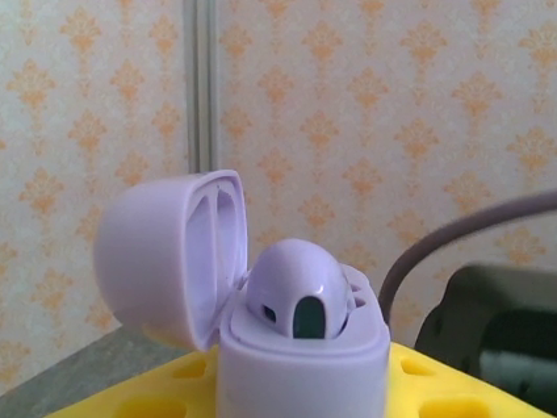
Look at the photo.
What distance is the seated earbud seen at (x=300, y=293) from the camera at (cm)? Digits only. 6.3
Please determine how far apart the spot at (x=296, y=308) and the spot at (x=298, y=229) are. (in cm) Digits only. 73.5
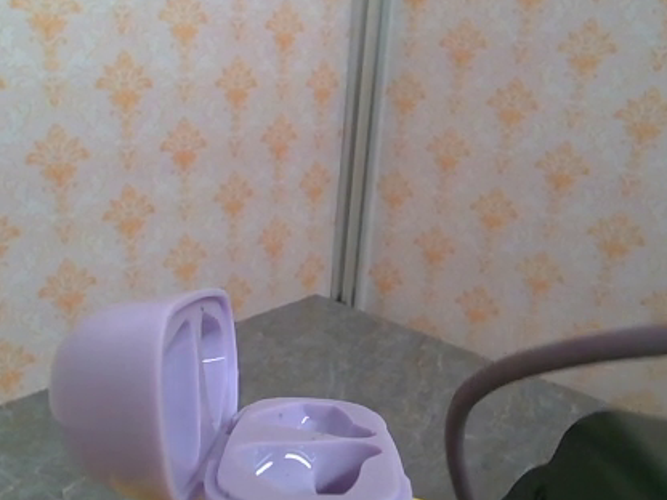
What distance is the spot at (x=345, y=228) from the camera at (cm)? Digits only. 89.0
Please determine how far apart the spot at (x=345, y=228) and the spot at (x=48, y=125) are. (in cm) Digits only. 44.2
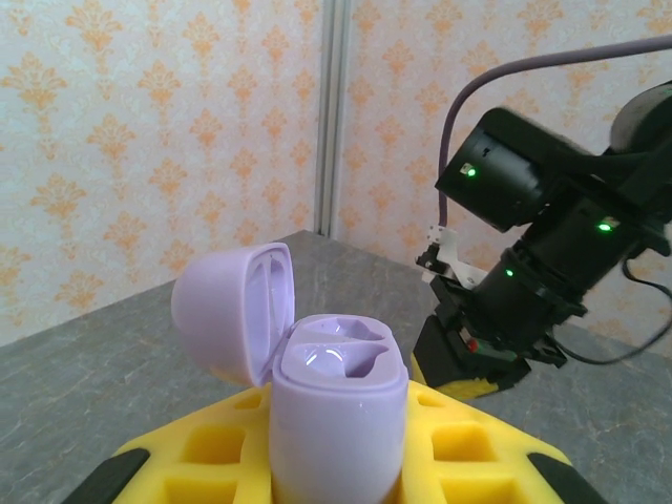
What distance is the open lilac charging case seen at (x=336, y=410) from the camera at (cm)? Digits only. 5.1
Please determine how far apart the open lilac charging case seen at (x=336, y=410) and the spot at (x=342, y=21) are. (in cm) Digits only. 79.8
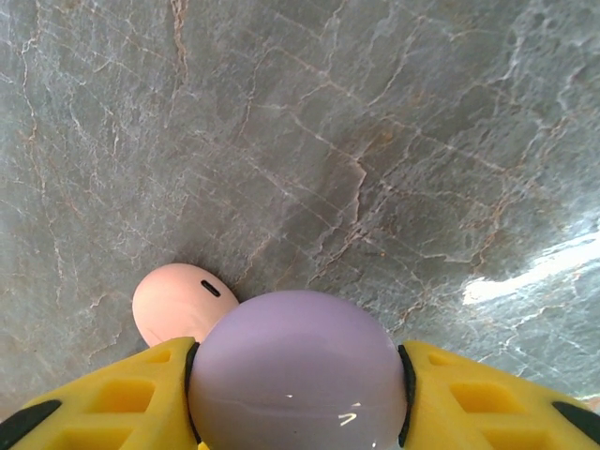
What distance is the lilac case seen at (x=291, y=394) from the camera at (cm)? Digits only. 6.8
Please determine how far apart the spot at (x=452, y=127) and the lilac case seen at (x=291, y=394) are. (in cm) Digits only. 6.9
